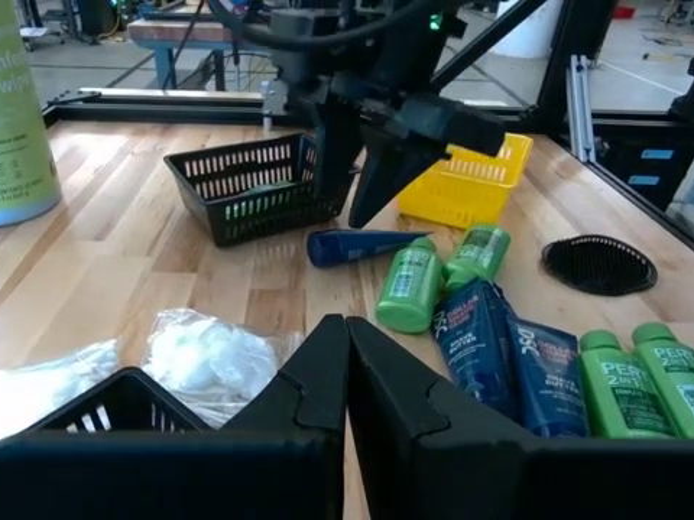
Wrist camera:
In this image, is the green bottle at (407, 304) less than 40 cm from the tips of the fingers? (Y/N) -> Y
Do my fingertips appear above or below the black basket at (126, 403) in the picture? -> above
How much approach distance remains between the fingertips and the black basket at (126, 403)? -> 8.5 cm
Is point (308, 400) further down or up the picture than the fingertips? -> down
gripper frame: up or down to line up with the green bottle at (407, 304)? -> down
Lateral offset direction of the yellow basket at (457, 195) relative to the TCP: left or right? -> right
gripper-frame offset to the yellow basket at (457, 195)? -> right 12.8 cm, down 3.2 cm, forward 32.9 cm
